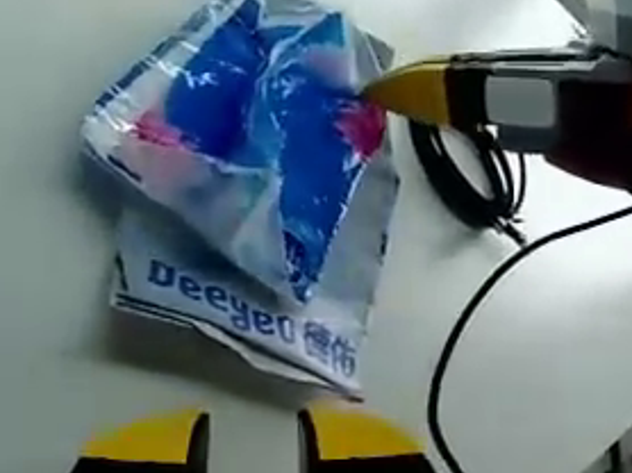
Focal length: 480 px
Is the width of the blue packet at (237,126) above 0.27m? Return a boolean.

False

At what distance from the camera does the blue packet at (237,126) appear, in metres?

0.197m.

